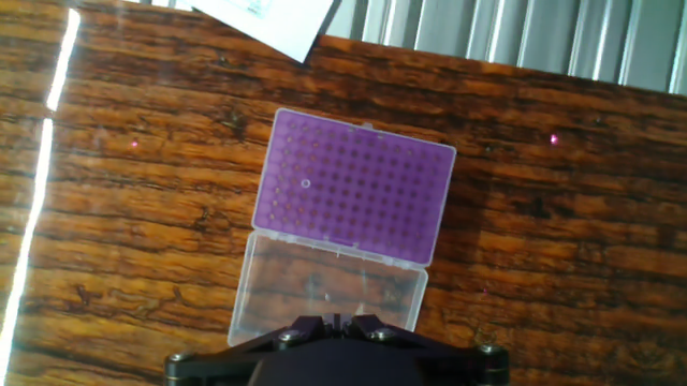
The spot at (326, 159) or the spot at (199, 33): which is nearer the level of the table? the spot at (199, 33)
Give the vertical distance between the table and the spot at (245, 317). 0.0 centimeters
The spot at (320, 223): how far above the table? 4.4 centimeters
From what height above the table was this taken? 36.5 centimeters
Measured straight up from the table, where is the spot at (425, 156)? 4.6 centimeters
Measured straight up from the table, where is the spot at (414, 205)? 4.5 centimeters
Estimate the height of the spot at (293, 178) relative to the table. 4.4 centimeters
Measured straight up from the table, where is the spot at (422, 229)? 4.5 centimeters
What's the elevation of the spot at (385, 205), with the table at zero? 4.5 centimeters
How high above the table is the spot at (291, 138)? 4.5 centimeters
